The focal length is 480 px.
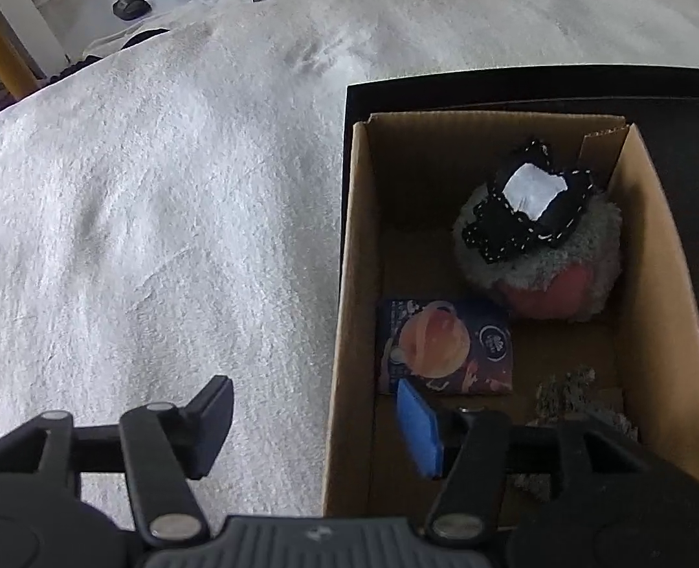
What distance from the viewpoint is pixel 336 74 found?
43.5 cm

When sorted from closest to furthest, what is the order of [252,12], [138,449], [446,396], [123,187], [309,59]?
[138,449] < [446,396] < [123,187] < [309,59] < [252,12]

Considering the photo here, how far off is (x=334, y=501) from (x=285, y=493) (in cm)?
10.7

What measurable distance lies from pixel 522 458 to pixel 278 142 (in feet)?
1.155

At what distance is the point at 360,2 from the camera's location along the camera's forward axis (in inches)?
19.32

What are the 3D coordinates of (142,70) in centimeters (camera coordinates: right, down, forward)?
(-24.8, -26.0, 50.5)

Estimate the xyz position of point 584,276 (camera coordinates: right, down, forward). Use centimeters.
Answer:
(11.7, -0.3, 21.9)

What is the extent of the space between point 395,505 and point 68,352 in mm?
270

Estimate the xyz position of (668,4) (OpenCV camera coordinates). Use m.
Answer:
(0.395, -0.331, 0.413)

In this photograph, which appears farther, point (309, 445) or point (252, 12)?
point (252, 12)

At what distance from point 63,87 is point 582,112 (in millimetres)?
622

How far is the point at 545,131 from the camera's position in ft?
0.751

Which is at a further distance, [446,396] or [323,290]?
[323,290]

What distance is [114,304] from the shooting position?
340 millimetres

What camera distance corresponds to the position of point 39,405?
308 mm

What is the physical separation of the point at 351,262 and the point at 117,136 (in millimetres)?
388

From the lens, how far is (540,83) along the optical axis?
34.8cm

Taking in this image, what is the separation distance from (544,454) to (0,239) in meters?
0.533

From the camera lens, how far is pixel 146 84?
1.607 ft

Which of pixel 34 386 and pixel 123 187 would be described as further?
pixel 123 187

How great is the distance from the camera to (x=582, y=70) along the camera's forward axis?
1.090ft

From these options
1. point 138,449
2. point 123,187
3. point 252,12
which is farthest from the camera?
point 252,12

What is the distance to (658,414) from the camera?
0.620 ft
